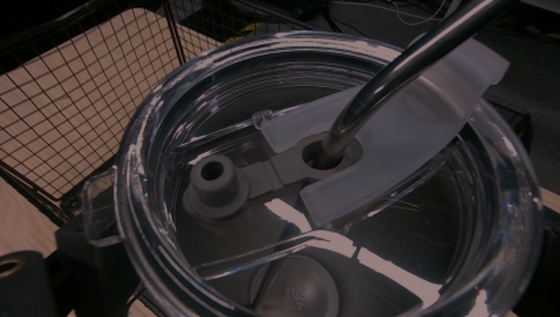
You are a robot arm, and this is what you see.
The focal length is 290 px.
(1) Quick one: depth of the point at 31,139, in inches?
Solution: 13.7 in
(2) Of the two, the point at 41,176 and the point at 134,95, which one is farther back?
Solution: the point at 134,95
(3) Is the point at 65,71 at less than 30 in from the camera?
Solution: yes
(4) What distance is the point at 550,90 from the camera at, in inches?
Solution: 55.2 in
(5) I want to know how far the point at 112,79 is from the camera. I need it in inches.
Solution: 16.1 in
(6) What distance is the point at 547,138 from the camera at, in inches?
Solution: 48.5 in
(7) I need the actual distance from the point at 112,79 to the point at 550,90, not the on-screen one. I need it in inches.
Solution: 73.5 in
